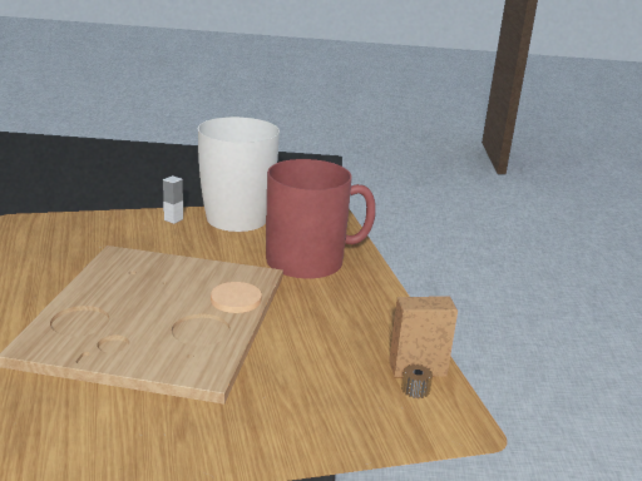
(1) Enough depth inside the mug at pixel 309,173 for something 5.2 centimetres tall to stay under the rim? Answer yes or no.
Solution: Yes.
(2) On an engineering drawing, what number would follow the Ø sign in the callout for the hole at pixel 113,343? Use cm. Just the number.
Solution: 2.7
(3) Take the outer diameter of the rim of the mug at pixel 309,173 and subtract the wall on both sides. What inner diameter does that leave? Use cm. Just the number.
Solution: 8.3
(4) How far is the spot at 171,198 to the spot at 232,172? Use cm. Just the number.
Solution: 8.7
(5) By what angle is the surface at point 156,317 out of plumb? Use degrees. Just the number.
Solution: 90
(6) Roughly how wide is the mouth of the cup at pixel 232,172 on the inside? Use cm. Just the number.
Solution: 9.0
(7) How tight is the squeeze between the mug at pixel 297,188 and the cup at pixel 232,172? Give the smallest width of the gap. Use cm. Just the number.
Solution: 3.8
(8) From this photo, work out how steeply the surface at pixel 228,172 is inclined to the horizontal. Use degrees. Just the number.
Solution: 87
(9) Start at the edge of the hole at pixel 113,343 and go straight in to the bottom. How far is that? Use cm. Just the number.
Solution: 0.5
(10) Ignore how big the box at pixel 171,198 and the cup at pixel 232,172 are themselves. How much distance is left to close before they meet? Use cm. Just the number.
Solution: 2.0
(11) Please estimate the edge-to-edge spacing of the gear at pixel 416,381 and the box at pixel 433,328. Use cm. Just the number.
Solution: 0.5
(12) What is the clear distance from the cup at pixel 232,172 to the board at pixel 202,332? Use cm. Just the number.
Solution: 9.1
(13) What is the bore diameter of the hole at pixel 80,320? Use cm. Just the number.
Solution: 5.0
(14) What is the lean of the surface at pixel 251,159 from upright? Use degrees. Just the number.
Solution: 2
